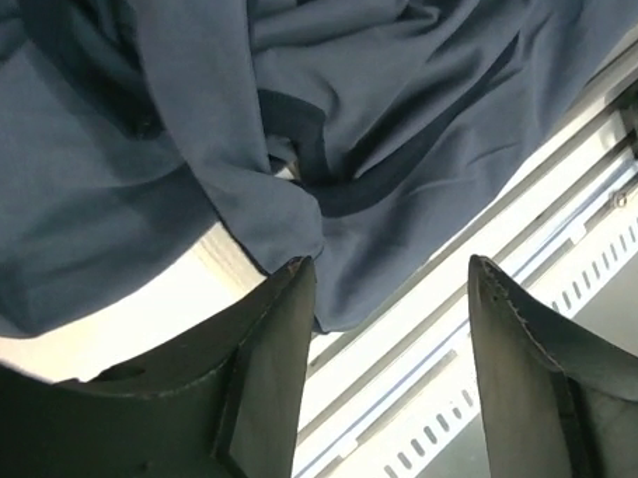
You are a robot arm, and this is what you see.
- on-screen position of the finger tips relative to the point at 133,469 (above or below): above
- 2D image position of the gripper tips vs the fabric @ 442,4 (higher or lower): lower
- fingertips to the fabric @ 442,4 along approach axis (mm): 131
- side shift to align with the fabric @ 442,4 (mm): 22 to the right
